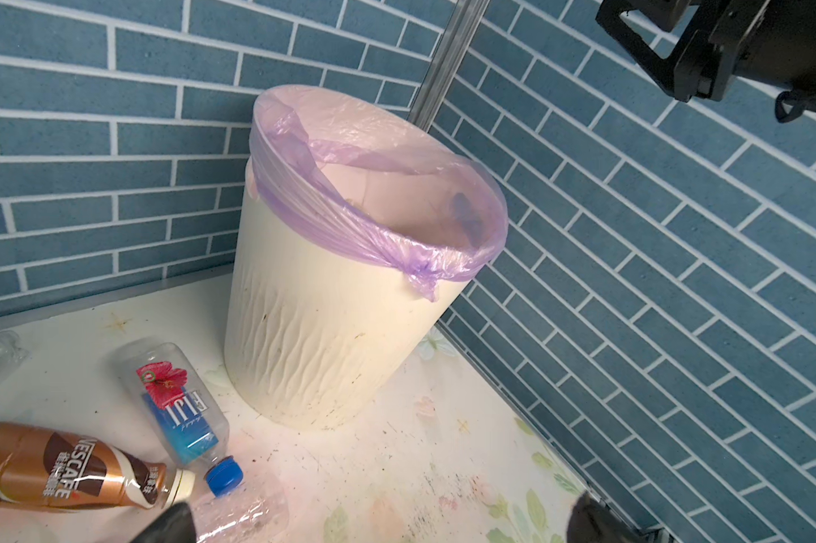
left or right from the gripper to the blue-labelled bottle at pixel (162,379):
Left
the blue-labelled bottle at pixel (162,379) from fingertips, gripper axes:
Left by 22.1 cm, down by 16.1 cm, forward by 25.9 cm
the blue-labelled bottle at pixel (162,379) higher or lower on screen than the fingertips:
Higher
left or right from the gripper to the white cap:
Left
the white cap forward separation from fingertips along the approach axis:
19.4 cm
